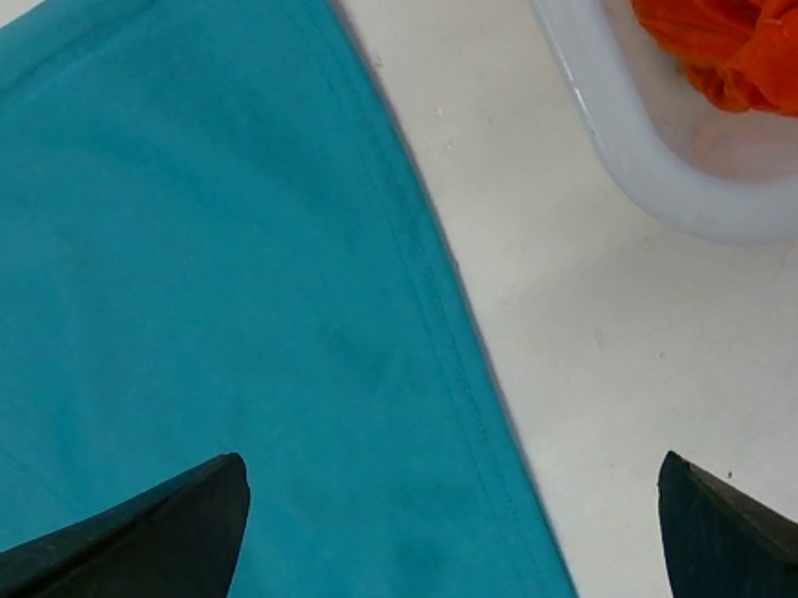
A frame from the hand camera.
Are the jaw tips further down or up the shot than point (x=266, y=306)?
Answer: down
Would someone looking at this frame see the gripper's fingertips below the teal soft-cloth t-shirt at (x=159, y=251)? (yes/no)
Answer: yes
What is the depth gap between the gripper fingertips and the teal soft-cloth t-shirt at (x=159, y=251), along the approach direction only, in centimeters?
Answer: 13.2
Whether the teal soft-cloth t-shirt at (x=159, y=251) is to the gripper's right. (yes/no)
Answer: no
